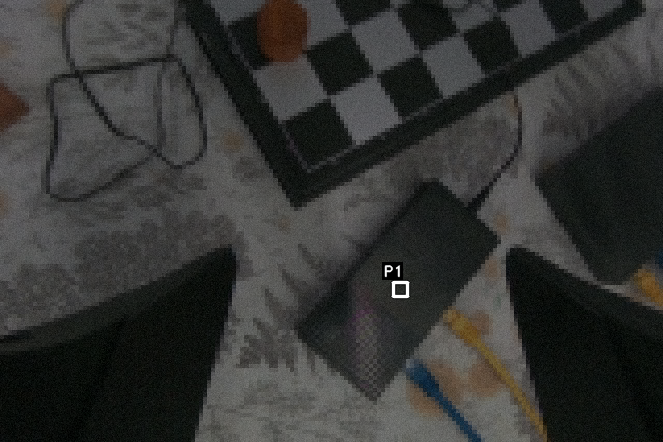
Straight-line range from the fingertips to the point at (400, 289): 6 inches.
